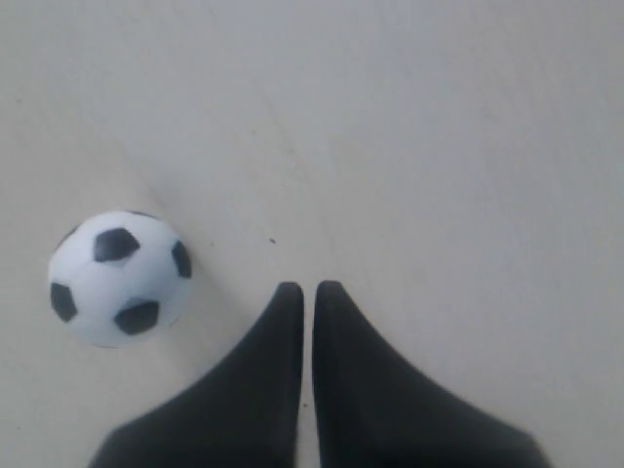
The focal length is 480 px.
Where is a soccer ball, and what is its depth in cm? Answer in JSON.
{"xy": [120, 278], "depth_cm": 11.5}
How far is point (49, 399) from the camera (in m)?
0.183
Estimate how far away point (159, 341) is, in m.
0.164
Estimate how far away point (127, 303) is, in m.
0.116
